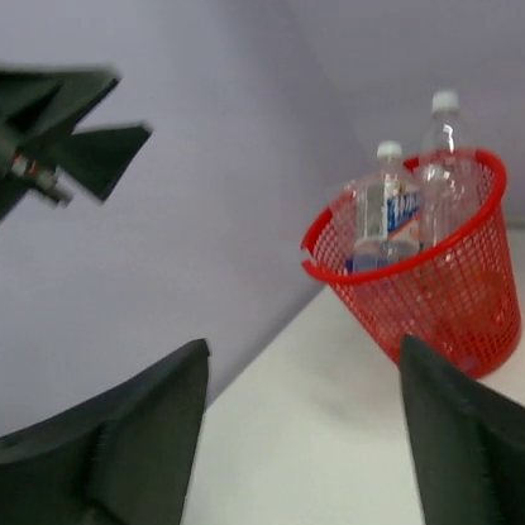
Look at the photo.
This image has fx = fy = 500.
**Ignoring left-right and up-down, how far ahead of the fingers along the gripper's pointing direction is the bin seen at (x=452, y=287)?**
Around 24.3 centimeters

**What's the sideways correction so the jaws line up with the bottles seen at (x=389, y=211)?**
Right: 8.3 centimeters

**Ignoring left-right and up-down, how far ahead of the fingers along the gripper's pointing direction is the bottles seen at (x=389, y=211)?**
Around 34.0 centimeters

